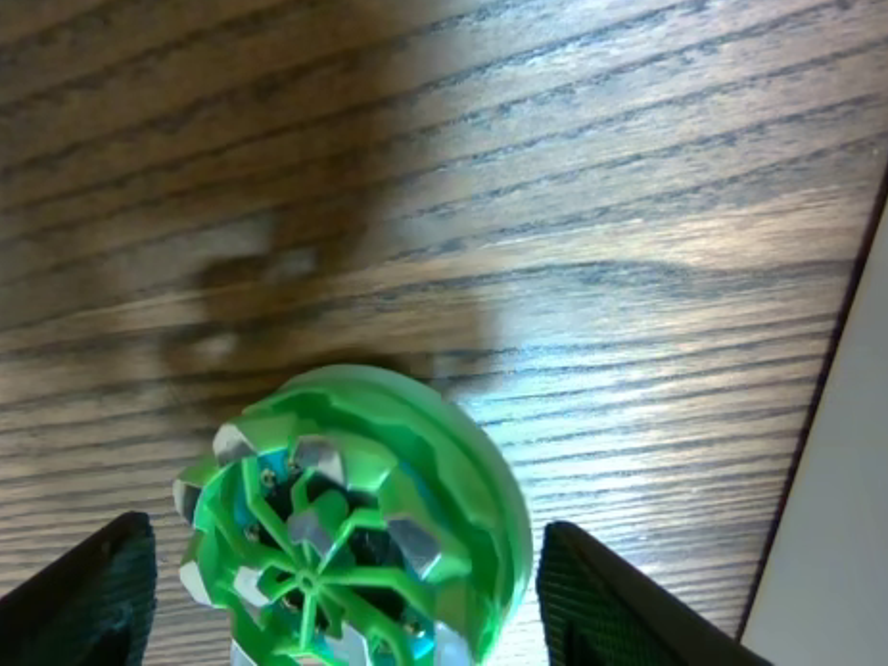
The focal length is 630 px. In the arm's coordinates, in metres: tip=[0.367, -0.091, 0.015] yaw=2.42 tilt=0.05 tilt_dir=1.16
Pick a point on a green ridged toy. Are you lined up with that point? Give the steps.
Green ridged toy: at (351, 499)
Where the gripper would land: (346, 543)
Gap right in the image ~ 0.001 m
Gap up in the image ~ 0.011 m
Image right, in the arm's axes = (cos(yaw), sin(yaw)) = (cos(2.42), sin(2.42)) = (-0.751, 0.661)
Image up, in the arm's axes = (-sin(yaw), cos(yaw)) = (-0.661, -0.751)
Move = gap right * image right + gap up * image up = 0.001 * (-0.751, 0.661) + 0.011 * (-0.661, -0.751) = (-0.008, -0.008) m
Goal = tip + move = (0.367, -0.091) + (-0.008, -0.008) = (0.359, -0.099) m
Distance to move = sqrt((-0.008)**2 + (-0.008)**2) = 0.011 m
Lined up (within 0.02 m)? 0.011 < 0.02, so yes
